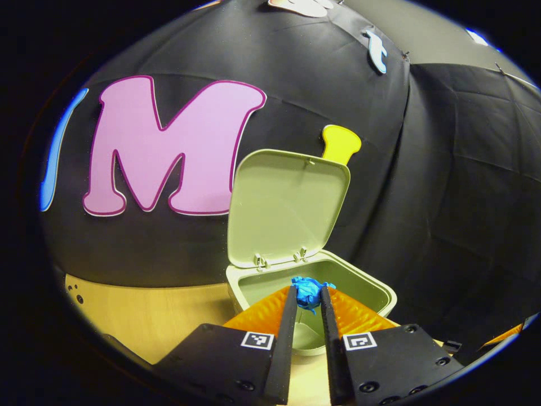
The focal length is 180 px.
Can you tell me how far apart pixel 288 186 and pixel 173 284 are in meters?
0.446

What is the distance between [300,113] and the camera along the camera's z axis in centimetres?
35.0

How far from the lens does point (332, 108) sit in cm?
39.0

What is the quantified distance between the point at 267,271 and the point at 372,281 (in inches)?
6.47

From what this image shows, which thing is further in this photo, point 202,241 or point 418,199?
point 418,199

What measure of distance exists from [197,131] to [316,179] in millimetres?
222

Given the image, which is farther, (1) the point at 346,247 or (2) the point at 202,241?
(1) the point at 346,247

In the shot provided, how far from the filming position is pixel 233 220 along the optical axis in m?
0.215

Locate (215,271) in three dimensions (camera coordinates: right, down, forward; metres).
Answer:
(-0.160, 0.209, 0.452)

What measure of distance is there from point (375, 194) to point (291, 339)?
704 millimetres

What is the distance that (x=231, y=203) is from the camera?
205 mm

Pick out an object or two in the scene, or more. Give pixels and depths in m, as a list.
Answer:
- crumpled paper [306,293]: 0.126 m

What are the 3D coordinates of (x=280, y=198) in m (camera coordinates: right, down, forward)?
(0.012, -0.007, 0.226)

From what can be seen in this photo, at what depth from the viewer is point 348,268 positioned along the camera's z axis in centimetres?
26.0

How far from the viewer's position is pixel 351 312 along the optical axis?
0.081 meters

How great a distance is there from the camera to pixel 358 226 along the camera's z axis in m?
0.638

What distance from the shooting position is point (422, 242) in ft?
1.816

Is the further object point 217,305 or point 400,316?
point 400,316
